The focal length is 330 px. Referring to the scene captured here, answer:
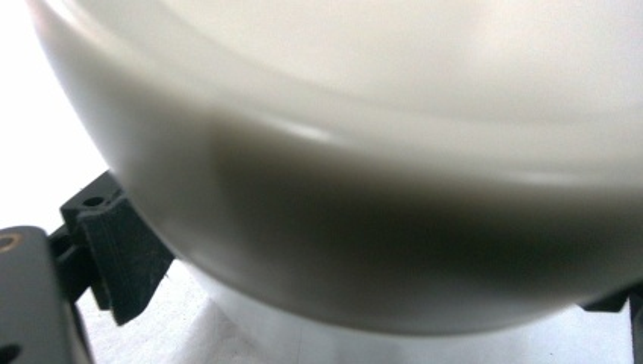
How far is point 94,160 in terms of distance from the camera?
148mm

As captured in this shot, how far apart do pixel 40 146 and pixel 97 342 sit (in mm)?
98

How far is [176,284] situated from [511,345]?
119 millimetres

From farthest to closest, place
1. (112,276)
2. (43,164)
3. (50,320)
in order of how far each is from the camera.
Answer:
(43,164) → (112,276) → (50,320)

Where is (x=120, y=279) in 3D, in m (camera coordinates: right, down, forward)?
(-0.044, 0.022, 0.072)

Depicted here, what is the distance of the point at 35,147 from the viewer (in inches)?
5.88

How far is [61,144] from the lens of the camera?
151mm

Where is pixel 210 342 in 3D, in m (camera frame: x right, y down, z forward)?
(-0.038, 0.054, 0.111)

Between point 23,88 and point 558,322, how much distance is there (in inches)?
10.53

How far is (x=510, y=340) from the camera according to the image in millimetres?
108

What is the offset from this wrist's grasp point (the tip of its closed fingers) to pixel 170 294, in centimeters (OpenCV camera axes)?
(-5.9, 4.6, 1.1)

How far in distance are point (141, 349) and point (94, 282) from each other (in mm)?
49

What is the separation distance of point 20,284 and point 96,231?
0.56 inches

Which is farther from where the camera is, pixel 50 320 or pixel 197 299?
pixel 197 299

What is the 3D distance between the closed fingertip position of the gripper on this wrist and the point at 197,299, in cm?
6.9

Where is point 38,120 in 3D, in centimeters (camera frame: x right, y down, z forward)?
(-13.7, -3.0, 15.8)

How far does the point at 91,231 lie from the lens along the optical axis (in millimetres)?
67

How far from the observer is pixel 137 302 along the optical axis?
76 mm

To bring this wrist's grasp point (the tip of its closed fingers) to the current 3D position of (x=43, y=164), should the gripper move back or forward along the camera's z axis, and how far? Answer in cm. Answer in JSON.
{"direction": "forward", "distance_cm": 3.7}

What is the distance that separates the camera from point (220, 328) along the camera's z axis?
0.369ft

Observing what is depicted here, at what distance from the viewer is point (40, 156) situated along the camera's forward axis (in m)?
0.147

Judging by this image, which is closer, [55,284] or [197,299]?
[55,284]

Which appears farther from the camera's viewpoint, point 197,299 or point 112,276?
point 197,299

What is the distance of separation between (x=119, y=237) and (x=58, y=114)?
0.439ft

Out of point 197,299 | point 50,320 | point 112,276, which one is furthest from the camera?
point 197,299

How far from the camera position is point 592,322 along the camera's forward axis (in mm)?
125
